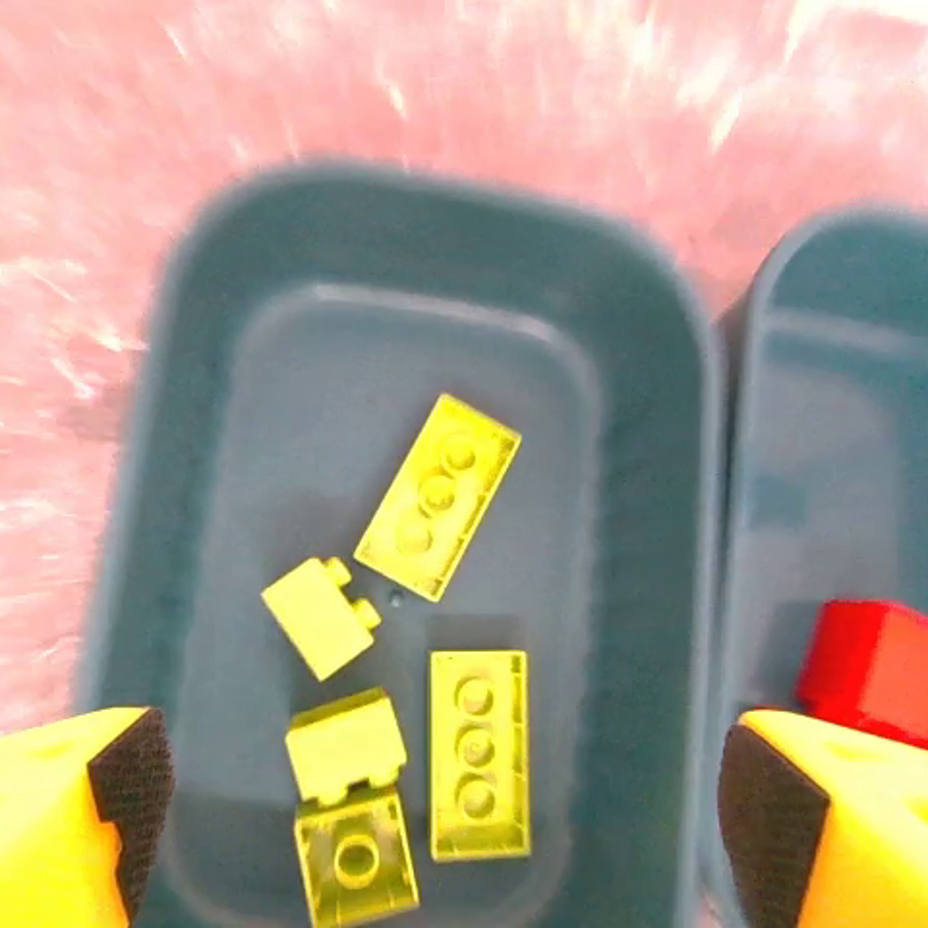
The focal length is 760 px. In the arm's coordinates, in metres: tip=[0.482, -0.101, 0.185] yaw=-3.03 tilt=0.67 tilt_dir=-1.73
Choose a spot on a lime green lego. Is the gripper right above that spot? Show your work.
Lime green lego: at (420, 530)
Spot straight below the gripper: (356, 668)
Error right in the image ≈ 0.022 m
Error up in the image ≈ 0.043 m
Image right, in the arm's axes = (cos(yaw), sin(yaw)) = (cos(-3.03), sin(-3.03)) = (-0.994, -0.111)
Image up, in the arm's axes = (-sin(yaw), cos(yaw)) = (0.111, -0.994)
Move = error right * image right + error up * image up = 0.022 * (-0.994, -0.111) + 0.043 * (0.111, -0.994) = (-0.017, -0.045) m
Goal = tip + move = (0.482, -0.101) + (-0.017, -0.045) = (0.465, -0.146) m
Distance to move = sqrt((-0.017)^2 + (-0.045)^2) = 0.048 m
Lined up (within 0.02 m)? 0.048 >= 0.02, so no
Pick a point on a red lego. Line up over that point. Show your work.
Red lego: at (884, 666)
Spot straight below the gripper: (356, 668)
Error right in the image ≈ 0.175 m
Error up in the image ≈ -0.003 m
Image right, in the arm's axes = (cos(yaw), sin(yaw)) = (cos(-3.03), sin(-3.03)) = (-0.994, -0.111)
Image up, in the arm's axes = (-sin(yaw), cos(yaw)) = (0.111, -0.994)
Move = error right * image right + error up * image up = 0.175 * (-0.994, -0.111) + (-0.003) * (0.111, -0.994) = (-0.174, -0.016) m
Goal = tip + move = (0.482, -0.101) + (-0.174, -0.016) = (0.308, -0.117) m
Distance to move = sqrt((-0.174)^2 + (-0.016)^2) = 0.175 m
Lined up before moving (within 0.02 m)? 0.175 >= 0.02, so no
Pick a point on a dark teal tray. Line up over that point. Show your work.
Dark teal tray: at (335, 294)
Spot straight below the gripper: (356, 668)
Error right in the image ≈ -0.007 m
Error up in the image ≈ 0.128 m
Image right, in the arm's axes = (cos(yaw), sin(yaw)) = (cos(-3.03), sin(-3.03)) = (-0.994, -0.111)
Image up, in the arm's axes = (-sin(yaw), cos(yaw)) = (0.111, -0.994)
Move = error right * image right + error up * image up = -0.007 * (-0.994, -0.111) + 0.128 * (0.111, -0.994) = (0.021, -0.126) m
Goal = tip + move = (0.482, -0.101) + (0.021, -0.126) = (0.503, -0.227) m
Distance to move = sqrt(0.021^2 + (-0.126)^2) = 0.128 m
Lined up before moving (within 0.02 m)? 0.128 >= 0.02, so no
